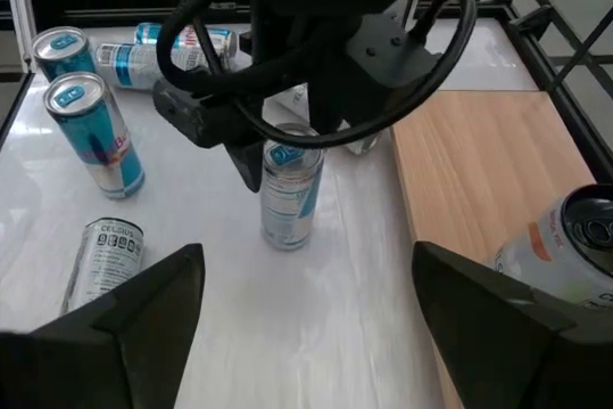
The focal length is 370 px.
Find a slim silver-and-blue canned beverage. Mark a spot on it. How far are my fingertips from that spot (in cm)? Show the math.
Where the fingertips would meet: pixel (309, 264), depth ≈ 10.9 cm
Slim silver-and-blue canned beverage: pixel (61, 55), depth ≈ 34.6 cm
Forward = object depth - fingertip depth = 34.6 - 10.9 = 23.7 cm
Right of the fingertips ≈ -21.1 cm
Down from the fingertips ≈ -15.7 cm
Straight-line distance = sqrt(forward^2 + right^2 + down^2) = sqrt(23.7^2 + (-21.1)^2 + (-15.7)^2) = 35.4 cm
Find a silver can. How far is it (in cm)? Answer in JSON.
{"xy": [109, 254], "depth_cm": 32.3}
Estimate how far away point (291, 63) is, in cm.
19.7
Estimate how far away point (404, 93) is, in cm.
17.9
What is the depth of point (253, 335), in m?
0.34
